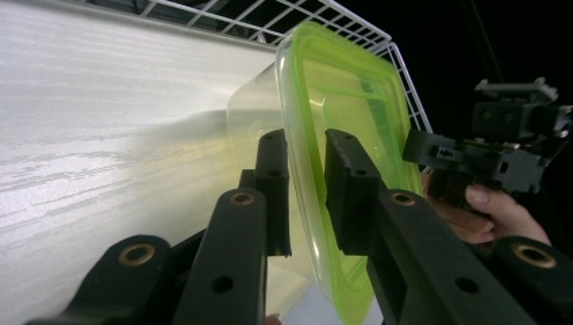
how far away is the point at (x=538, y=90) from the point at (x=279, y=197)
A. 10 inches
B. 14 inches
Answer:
A. 10 inches
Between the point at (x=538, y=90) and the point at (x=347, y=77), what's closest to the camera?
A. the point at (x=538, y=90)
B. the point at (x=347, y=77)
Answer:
B. the point at (x=347, y=77)
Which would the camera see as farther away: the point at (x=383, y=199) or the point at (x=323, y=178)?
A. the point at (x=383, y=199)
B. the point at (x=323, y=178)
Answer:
B. the point at (x=323, y=178)
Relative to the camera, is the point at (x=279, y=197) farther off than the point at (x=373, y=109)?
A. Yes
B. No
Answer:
B. No
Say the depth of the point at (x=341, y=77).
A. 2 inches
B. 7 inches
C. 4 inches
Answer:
B. 7 inches
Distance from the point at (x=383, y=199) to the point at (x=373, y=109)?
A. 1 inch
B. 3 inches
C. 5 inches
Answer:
C. 5 inches
